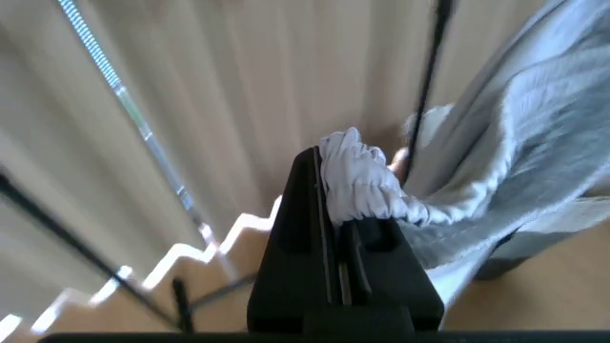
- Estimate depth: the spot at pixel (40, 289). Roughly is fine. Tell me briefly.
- 967 millimetres or so.
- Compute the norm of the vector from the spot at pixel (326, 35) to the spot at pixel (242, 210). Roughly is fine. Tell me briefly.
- approx 621 millimetres
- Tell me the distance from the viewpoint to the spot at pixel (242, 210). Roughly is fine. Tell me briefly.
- Close to 1079 millimetres.
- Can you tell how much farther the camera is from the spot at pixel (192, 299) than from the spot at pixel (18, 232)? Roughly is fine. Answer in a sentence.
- Depth difference is 240 millimetres.
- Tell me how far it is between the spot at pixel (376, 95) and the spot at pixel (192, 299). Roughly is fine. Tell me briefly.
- roughly 884 millimetres
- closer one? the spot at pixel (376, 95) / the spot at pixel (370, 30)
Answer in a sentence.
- It's the spot at pixel (370, 30).
